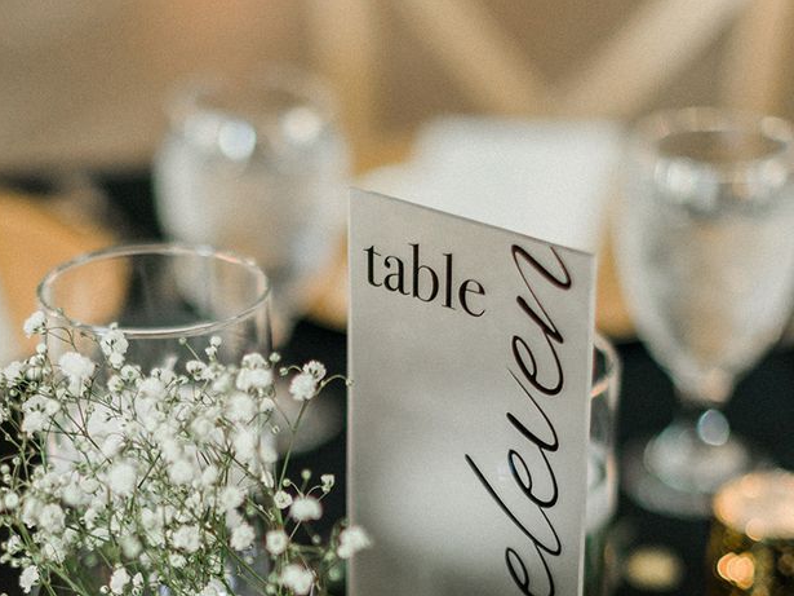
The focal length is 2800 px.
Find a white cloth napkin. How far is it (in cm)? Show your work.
Position in the image: (513, 175)
Opposite edges: (364, 175), (613, 181)
Size in pixels = sqrt((613 - 364)^2 + (181 - 175)^2) = 249 px
Real size: about 14.3 cm
Depth = focal length * real size / size in pixels = 2800 * 14.3 / 249 = 160.8 cm
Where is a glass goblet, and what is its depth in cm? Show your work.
Position in the image: (256, 175)
Opposite edges: (222, 80), (289, 330)
Size in pixels = sqrt((289 - 222)^2 + (330 - 80)^2) = 259 px
Real size: about 13.5 cm
Depth = focal length * real size / size in pixels = 2800 * 13.5 / 259 = 145.9 cm
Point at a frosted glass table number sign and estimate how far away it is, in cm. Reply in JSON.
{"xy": [470, 515], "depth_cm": 102.4}
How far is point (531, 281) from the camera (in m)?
0.96
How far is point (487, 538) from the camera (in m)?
1.02
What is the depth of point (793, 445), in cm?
140.3
